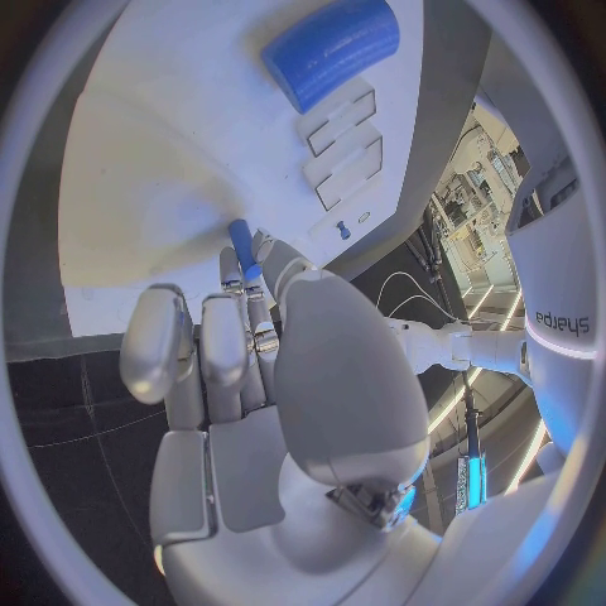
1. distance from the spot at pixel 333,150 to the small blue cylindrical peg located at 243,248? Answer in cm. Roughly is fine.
9
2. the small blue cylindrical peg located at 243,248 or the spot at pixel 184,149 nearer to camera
spot at pixel 184,149
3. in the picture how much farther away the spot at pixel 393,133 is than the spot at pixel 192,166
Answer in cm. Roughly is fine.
4
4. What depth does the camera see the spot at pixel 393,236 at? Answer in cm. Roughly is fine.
46
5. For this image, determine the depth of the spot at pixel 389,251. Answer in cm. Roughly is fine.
63
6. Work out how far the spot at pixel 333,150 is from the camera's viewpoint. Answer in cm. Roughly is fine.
11
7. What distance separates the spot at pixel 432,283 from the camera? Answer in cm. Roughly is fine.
59
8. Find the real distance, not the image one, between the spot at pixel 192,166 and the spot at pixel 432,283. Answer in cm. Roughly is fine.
83
